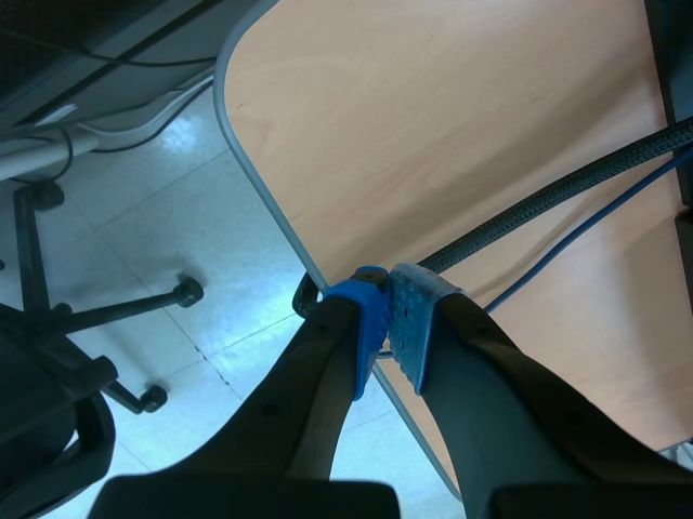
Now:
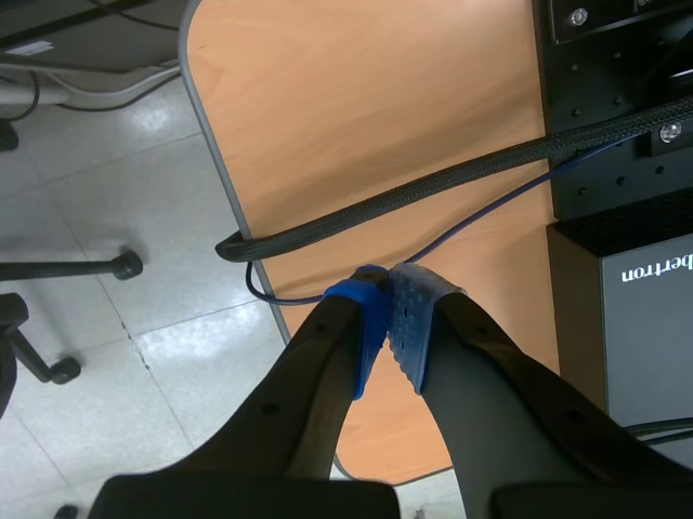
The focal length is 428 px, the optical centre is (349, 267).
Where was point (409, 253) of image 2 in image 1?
[511, 278]
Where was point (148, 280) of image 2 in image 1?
[211, 302]
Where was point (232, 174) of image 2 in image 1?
[300, 234]
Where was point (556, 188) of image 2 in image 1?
[683, 173]
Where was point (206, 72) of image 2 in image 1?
[251, 131]
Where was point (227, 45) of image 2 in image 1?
[270, 96]
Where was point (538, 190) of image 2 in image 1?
[662, 180]
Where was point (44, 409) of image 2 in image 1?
[143, 435]
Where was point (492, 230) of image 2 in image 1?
[606, 235]
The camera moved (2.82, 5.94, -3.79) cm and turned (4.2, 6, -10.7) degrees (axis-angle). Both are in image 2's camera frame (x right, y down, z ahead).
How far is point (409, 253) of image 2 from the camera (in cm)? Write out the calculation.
In image 1: (511, 278)
Lens distortion: small
Corrected for the turn = (511, 278) rotated by (-4.2, -6, 10.7) degrees = (455, 334)
Parallax in y = 334 − 253 = 81 px
Pixels from centre = 334 − 267 = 67 px
Depth = (focal length × move down − pixels from centre × move ahead) / parallax = (428 × 5.94 − 67 × (-3.79)) / 81 = (2542.32 − (-253.93)) / 81 = 2796.25 / 81 = 34.5 cm
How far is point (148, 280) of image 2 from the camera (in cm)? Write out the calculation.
In image 1: (211, 302)
Lens distortion: small
Corrected for the turn = (211, 302) rotated by (-4.2, -6, 10.7) degrees = (151, 304)
Parallax in y = 304 − 280 = 24 px
Pixels from centre = 304 − 267 = 37 px
Depth = (focal length × move down − pixels from centre × move ahead) / parallax = (428 × 5.94 − 37 × (-3.79)) / 24 = (2542.32 − (-140.23)) / 24 = 2682.55 / 24 = 111.8 cm
